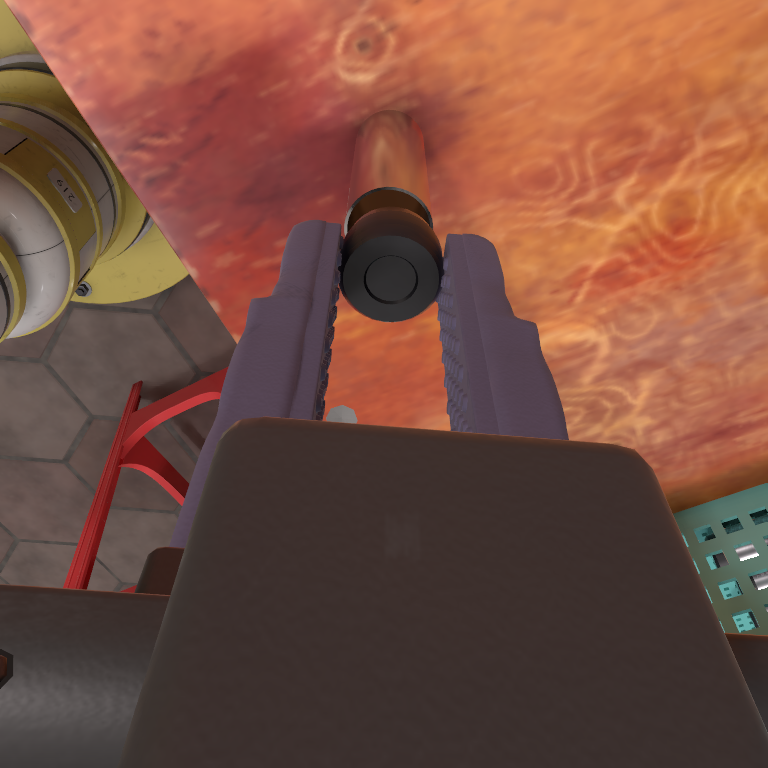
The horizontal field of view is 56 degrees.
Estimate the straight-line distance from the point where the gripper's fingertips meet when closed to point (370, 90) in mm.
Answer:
92

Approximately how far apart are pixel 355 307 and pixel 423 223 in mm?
24

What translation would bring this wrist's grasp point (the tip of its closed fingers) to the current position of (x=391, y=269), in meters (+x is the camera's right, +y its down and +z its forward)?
(0.000, 0.003, -0.009)

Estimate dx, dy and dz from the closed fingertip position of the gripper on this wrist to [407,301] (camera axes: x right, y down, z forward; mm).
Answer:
(4, 10, -5)

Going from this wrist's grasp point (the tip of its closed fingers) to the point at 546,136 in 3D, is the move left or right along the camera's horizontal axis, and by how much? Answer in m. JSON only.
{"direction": "right", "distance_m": 0.052}

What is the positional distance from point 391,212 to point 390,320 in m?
0.02

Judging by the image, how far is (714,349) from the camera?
286 mm

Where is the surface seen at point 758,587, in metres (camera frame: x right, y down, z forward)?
(0.172, 0.093, 0.332)

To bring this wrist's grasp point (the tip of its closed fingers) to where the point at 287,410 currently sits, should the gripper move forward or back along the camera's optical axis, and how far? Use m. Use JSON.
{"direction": "back", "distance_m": 0.063}

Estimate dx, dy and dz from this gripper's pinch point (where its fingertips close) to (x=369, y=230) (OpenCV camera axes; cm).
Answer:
(-0.5, -0.4, -1.3)

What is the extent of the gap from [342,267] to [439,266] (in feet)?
0.07

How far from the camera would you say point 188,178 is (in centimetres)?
24.8

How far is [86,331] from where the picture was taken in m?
1.13

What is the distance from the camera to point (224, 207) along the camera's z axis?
9.99 inches

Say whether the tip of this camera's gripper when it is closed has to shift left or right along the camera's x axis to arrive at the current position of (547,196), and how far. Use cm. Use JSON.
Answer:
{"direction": "right", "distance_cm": 5.5}

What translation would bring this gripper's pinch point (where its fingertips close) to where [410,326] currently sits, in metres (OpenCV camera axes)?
(0.009, 0.006, 0.115)

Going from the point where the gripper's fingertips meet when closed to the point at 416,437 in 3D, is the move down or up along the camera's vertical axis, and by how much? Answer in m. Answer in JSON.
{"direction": "down", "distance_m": 0.032}

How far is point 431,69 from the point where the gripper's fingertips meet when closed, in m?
0.09

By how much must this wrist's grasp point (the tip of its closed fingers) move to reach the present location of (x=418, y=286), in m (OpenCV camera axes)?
(0.006, 0.007, -0.008)

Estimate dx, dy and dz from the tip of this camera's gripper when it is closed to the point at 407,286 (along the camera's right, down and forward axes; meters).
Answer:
(0.004, 0.007, -0.007)
